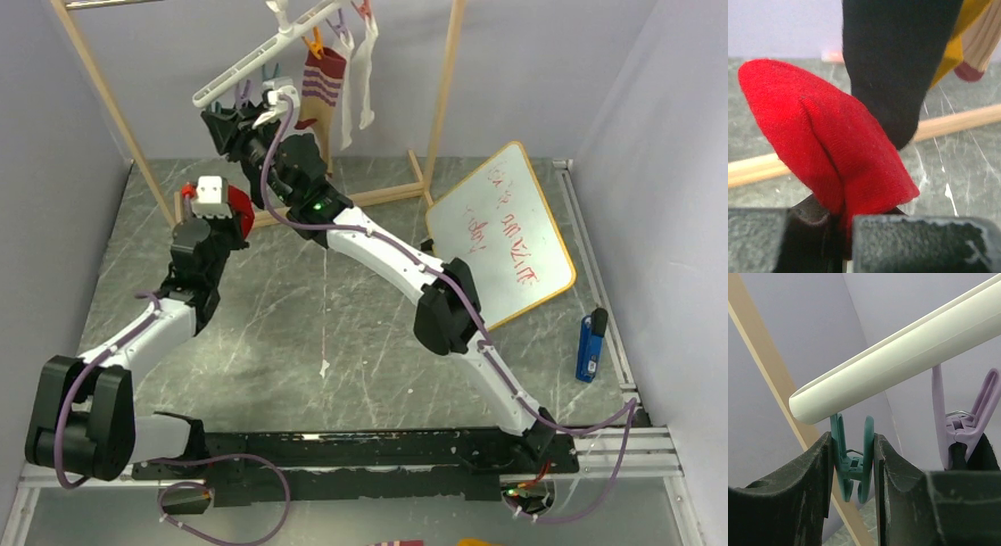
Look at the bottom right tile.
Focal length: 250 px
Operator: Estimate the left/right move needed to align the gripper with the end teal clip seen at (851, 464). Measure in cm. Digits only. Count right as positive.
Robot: -0.2
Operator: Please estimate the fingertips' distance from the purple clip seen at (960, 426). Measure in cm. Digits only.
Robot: 6.0
